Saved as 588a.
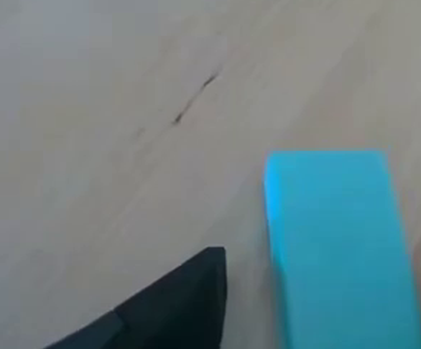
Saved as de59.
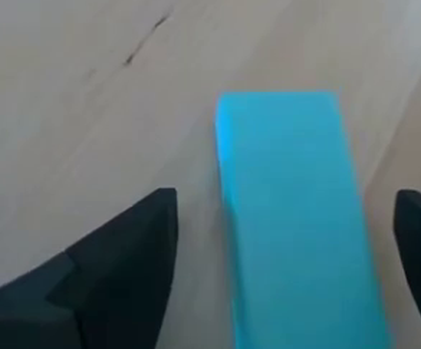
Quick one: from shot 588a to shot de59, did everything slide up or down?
up
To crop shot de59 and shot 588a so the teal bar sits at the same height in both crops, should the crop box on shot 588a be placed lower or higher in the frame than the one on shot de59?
lower
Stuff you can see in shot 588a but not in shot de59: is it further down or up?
up
